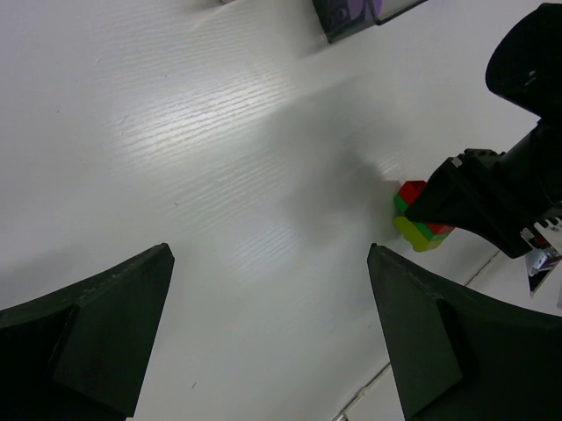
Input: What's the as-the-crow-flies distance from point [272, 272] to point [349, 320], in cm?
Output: 11.8 centimeters
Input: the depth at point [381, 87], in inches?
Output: 14.5 inches
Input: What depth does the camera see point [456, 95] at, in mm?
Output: 440 millimeters
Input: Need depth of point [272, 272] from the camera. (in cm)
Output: 31.4 centimeters
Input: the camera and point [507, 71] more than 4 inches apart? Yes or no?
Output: yes
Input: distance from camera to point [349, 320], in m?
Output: 0.371 meters
